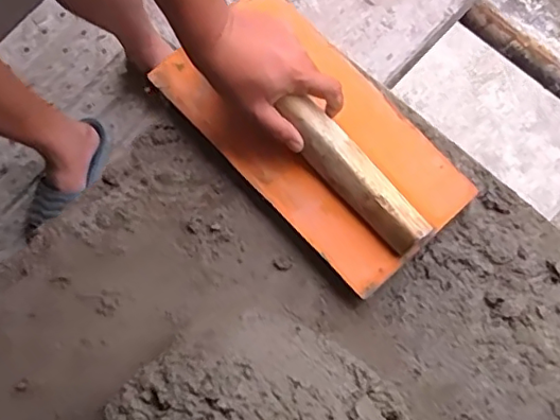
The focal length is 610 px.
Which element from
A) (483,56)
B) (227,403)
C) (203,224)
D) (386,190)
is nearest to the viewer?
(227,403)

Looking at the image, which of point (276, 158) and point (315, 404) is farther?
point (276, 158)

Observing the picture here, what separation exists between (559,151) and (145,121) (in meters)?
1.73

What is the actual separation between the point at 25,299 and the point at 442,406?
423 mm

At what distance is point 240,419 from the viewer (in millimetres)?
506

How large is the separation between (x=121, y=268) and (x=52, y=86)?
2.250ft

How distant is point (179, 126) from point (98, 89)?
606 millimetres

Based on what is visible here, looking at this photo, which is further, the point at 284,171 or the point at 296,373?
the point at 284,171

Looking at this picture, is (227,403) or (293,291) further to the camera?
(293,291)

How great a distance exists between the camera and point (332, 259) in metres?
0.59

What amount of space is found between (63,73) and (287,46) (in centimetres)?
77.0

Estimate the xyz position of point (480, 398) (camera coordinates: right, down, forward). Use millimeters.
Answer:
(194, 181, 579)

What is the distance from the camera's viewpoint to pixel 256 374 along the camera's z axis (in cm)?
52.5

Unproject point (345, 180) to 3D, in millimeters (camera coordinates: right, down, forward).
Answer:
(64, -28, 583)

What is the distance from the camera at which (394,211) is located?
1.855 feet

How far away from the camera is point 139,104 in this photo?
1.18 metres

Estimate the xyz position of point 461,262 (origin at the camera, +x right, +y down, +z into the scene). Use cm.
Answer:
(18.3, 5.3, 59.9)

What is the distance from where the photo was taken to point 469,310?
1.944 feet

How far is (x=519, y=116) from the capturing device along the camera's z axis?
232.4 centimetres

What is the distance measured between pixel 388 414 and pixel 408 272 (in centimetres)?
13.6

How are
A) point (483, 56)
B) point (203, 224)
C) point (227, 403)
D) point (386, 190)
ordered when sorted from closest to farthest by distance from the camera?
1. point (227, 403)
2. point (386, 190)
3. point (203, 224)
4. point (483, 56)

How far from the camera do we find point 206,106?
0.63 metres

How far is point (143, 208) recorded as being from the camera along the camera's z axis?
2.105ft
